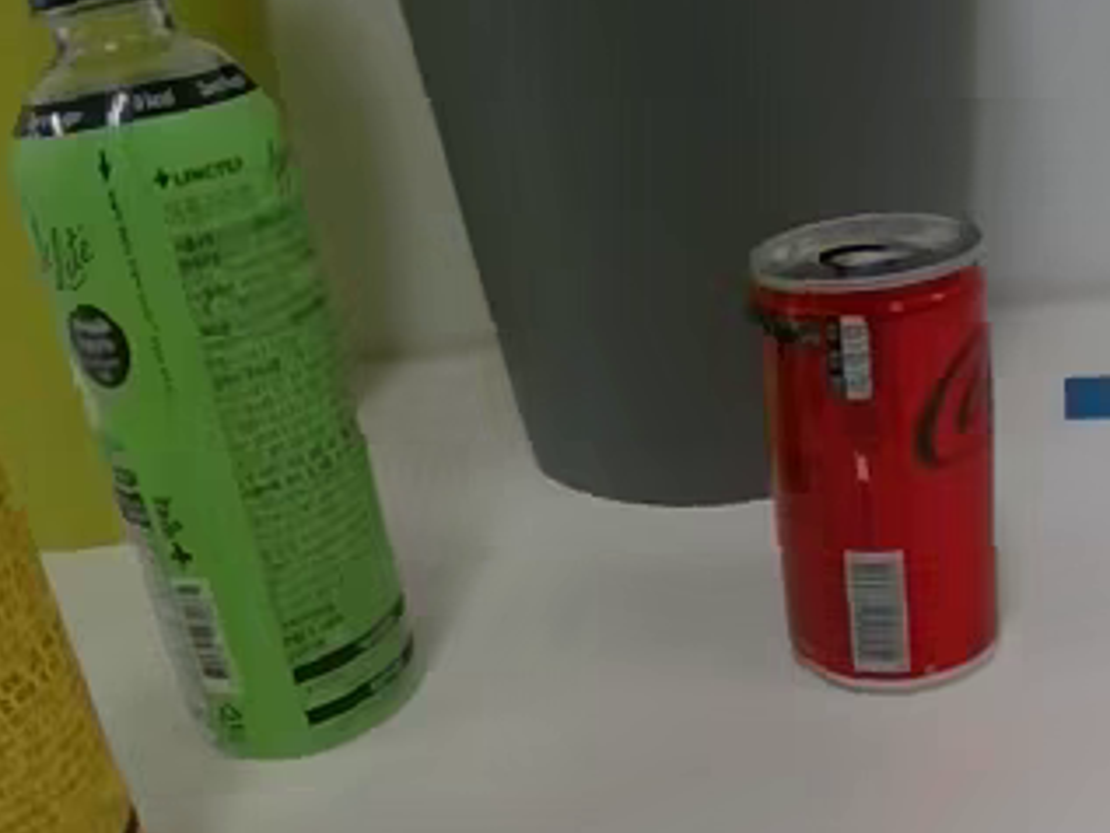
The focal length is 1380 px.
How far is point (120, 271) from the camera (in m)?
0.299
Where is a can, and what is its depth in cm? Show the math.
Location: (880, 446)
Edge pixels: (863, 215), (896, 686)
Size in pixels = √((896 - 863)² + (686 - 215)²) = 472 px
Physical size ≈ 11.4 cm
Distance from the camera = focal length · physical size / size in pixels = 1380 · 11.4 / 472 = 33.3 cm
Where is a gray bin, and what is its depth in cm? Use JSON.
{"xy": [698, 54], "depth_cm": 37.6}
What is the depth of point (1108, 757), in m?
0.301
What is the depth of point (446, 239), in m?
0.618
